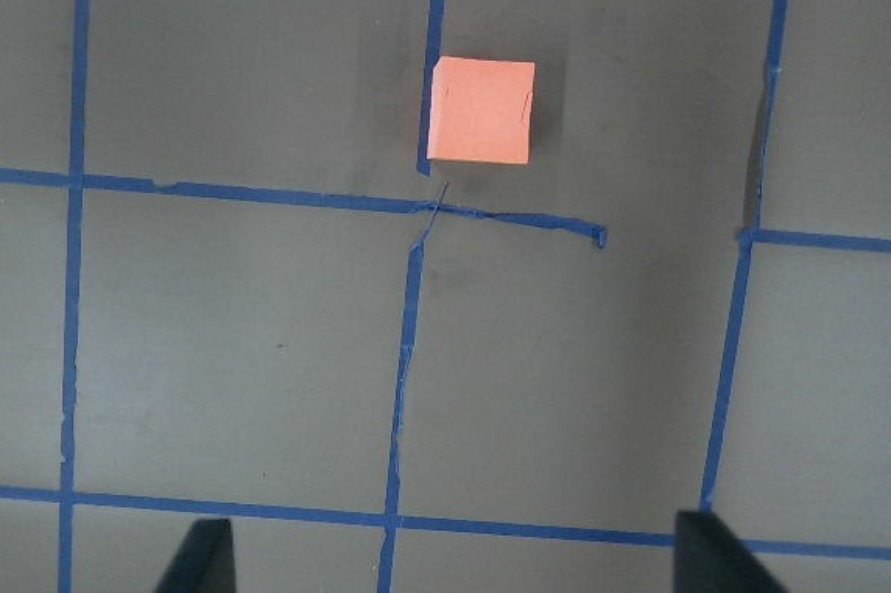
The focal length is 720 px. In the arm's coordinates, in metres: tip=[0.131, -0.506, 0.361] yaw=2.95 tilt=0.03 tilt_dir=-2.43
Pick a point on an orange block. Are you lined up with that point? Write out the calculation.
Orange block: at (480, 97)
Spot straight below the gripper: (407, 313)
Offset right in the image: about 0.046 m
Offset up in the image: about 0.141 m
Image right, in the arm's axes = (cos(yaw), sin(yaw)) = (cos(2.95), sin(2.95)) = (-0.982, 0.190)
Image up, in the arm's axes = (-sin(yaw), cos(yaw)) = (-0.190, -0.982)
Move = offset right * image right + offset up * image up = 0.046 * (-0.982, 0.190) + 0.141 * (-0.190, -0.982) = (-0.072, -0.130) m
Goal = tip + move = (0.131, -0.506) + (-0.072, -0.130) = (0.059, -0.636) m
Distance to move = sqrt((-0.072)^2 + (-0.130)^2) = 0.149 m
Lined up (within 0.02 m)? 0.149 >= 0.02, so no
